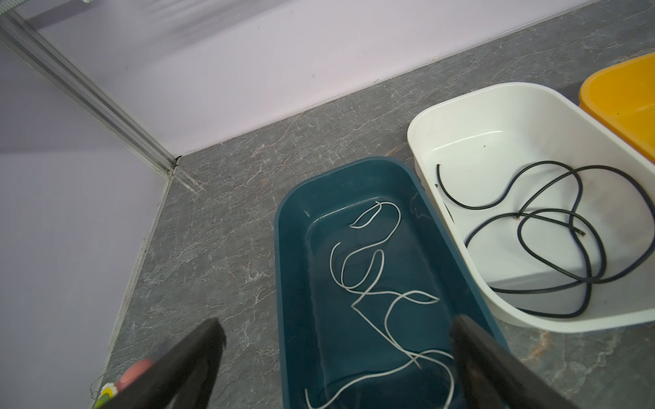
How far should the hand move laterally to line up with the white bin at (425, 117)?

12.3 cm right

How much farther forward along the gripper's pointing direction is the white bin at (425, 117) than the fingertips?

~24.6 cm

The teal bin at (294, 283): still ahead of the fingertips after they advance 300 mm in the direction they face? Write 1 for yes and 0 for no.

0

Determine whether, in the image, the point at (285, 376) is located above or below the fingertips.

Below

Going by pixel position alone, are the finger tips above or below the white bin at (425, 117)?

Below

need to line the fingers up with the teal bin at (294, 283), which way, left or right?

Left

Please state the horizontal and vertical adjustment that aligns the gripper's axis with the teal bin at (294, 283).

3.8 cm left; 10.0 cm down

